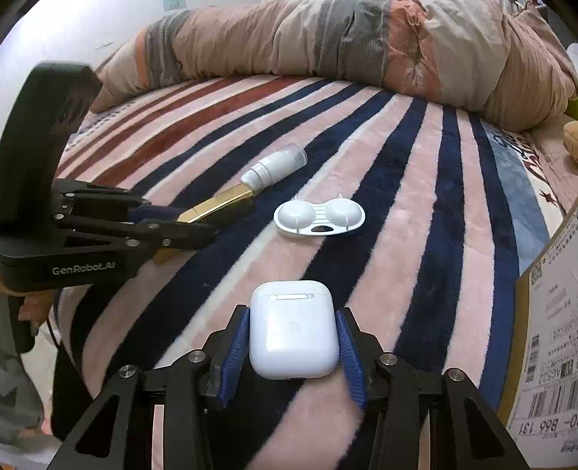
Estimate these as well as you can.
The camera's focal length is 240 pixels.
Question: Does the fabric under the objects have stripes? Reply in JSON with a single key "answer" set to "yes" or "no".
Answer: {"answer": "yes"}

Question: Looking at this photo, what's the depth of the striped blanket located at (414, 190), in millimetres?
Answer: 188

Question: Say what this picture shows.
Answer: Two black grippers are working with small objects on top of patterned bedding.

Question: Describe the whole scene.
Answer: A black gripper with dark blue pads reaches in from the bottom around a white rounded object, over bedding in pink, navy and rust. A second black gripper at the left is by a tan and clear cylindrical item, and a small white piece with two round ends lies in the middle. Bunched fabric runs along the back, and a grey object with printed letters stands at the right edge.

